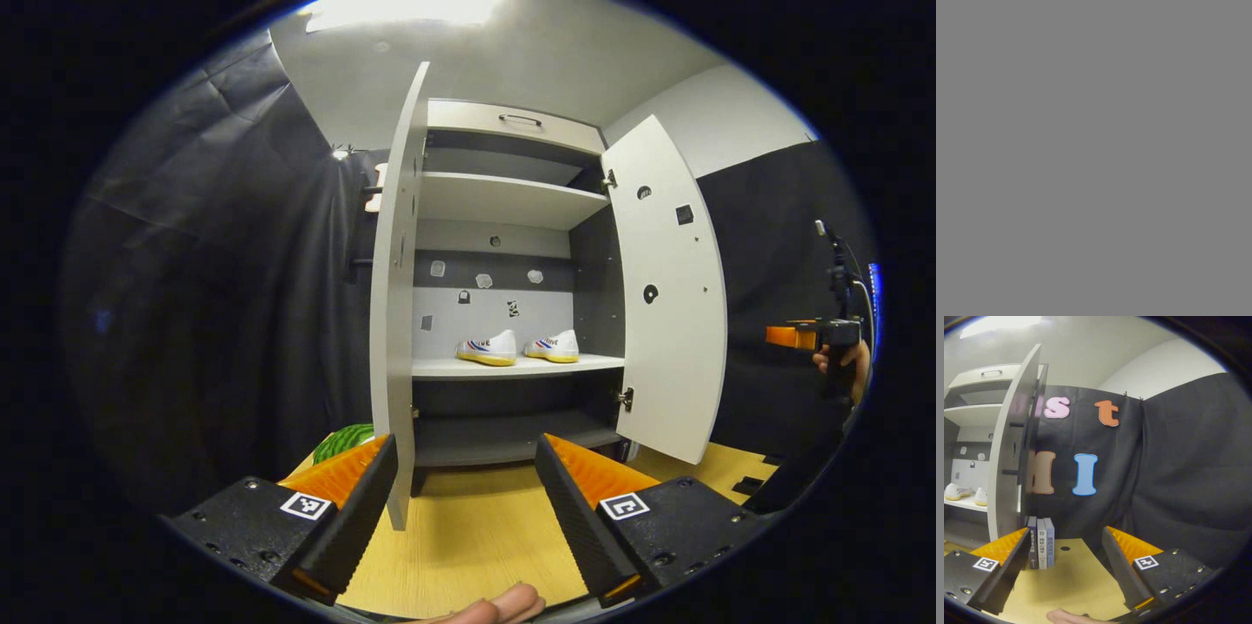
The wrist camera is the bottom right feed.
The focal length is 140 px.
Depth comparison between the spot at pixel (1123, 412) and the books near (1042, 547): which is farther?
The spot at pixel (1123, 412).

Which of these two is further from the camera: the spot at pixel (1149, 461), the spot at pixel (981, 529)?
The spot at pixel (1149, 461).

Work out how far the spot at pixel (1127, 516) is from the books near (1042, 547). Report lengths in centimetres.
75.9 cm.

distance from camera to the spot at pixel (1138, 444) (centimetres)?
108.8 cm.

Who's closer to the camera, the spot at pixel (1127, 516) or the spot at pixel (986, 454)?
The spot at pixel (986, 454).

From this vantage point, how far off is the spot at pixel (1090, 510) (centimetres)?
93.0 cm.

